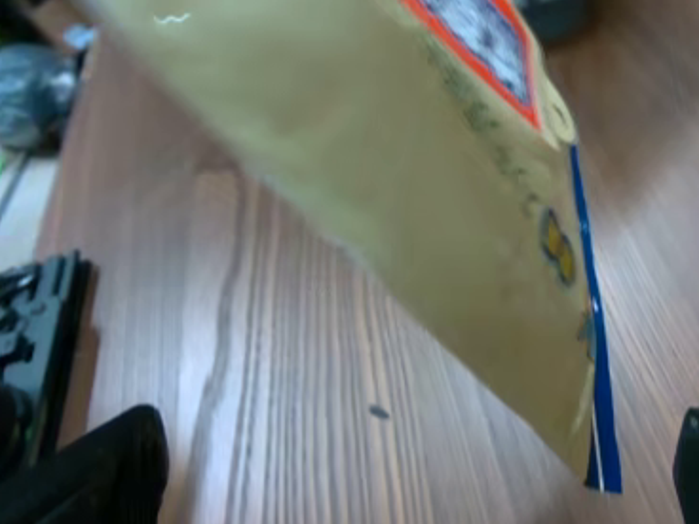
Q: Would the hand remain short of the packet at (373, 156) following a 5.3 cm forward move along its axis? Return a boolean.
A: false
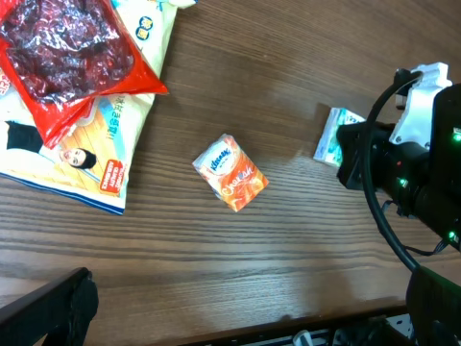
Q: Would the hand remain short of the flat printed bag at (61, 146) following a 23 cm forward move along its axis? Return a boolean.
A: false
